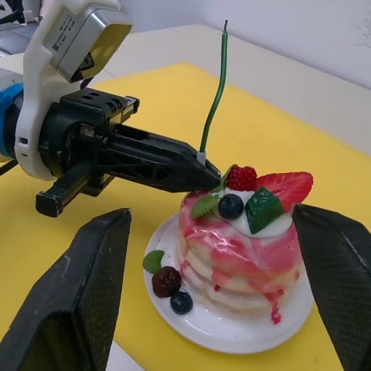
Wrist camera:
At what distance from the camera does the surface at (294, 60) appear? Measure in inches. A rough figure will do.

roughly 25 inches

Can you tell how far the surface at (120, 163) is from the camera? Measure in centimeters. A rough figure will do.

roughly 18 centimeters

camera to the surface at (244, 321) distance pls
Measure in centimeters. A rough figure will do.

roughly 18 centimeters

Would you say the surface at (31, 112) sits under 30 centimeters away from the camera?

yes

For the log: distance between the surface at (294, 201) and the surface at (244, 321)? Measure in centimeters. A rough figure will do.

roughly 8 centimeters

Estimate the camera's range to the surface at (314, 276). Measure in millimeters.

roughly 87 millimeters

